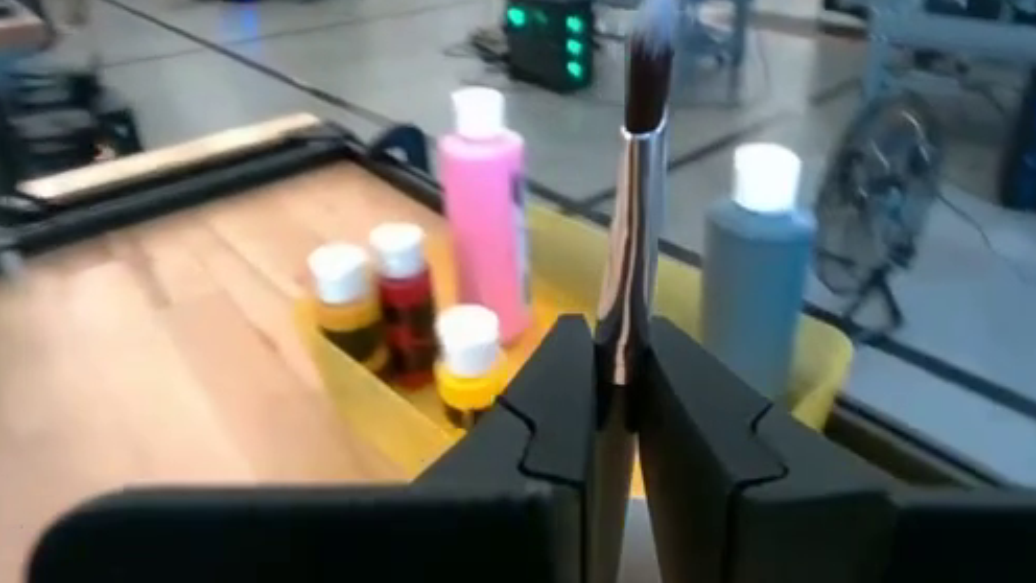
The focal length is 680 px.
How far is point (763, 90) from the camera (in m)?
3.626
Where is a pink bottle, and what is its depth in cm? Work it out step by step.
Position in the image: (481, 151)
Edges: (448, 216), (523, 213)
Apparent size = sqrt((523 - 448)^2 + (216 - 213)^2) = 75 px
True size: about 4.5 cm
Depth = focal length * true size / apparent size = 680 * 4.5 / 75 = 40.8 cm
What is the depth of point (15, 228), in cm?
57.1
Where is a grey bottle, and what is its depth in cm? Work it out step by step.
Position in the image: (759, 226)
Edges: (705, 260), (806, 278)
Apparent size = sqrt((806 - 705)^2 + (278 - 260)^2) = 103 px
True size: about 4.6 cm
Depth = focal length * true size / apparent size = 680 * 4.6 / 103 = 30.4 cm
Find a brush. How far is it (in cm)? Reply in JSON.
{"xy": [638, 205], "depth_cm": 9.8}
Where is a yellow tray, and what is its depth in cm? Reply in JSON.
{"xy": [397, 421], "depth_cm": 32.2}
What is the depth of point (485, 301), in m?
0.430
